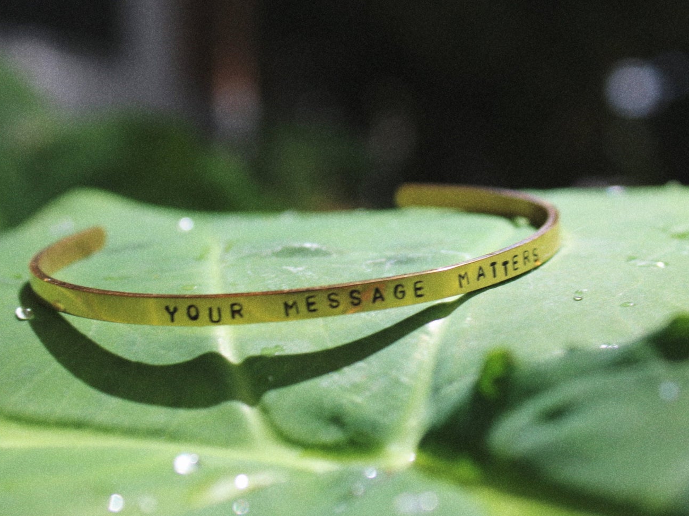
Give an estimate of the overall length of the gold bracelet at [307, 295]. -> About 2.3 inches
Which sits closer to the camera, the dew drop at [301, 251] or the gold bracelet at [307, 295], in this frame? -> The gold bracelet
